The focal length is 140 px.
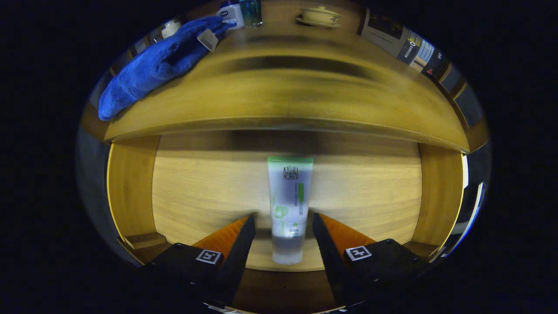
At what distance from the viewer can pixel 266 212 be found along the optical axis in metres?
0.173

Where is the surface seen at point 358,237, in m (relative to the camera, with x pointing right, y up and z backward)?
(0.058, -0.066, -0.083)

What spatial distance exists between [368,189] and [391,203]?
0.191 ft

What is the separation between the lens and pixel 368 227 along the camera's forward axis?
164mm

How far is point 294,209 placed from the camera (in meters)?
0.138

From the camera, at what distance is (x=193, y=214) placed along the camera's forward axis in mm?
175

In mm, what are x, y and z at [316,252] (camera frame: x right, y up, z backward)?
(51, -157, -172)

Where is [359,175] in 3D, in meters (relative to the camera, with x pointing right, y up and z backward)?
(0.100, -0.019, -0.168)

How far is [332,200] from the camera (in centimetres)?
16.7

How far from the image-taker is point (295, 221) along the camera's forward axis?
138 millimetres

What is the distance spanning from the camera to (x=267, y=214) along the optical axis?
17.3cm

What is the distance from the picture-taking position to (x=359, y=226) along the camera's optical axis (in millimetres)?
164

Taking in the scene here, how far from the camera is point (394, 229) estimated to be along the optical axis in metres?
0.161
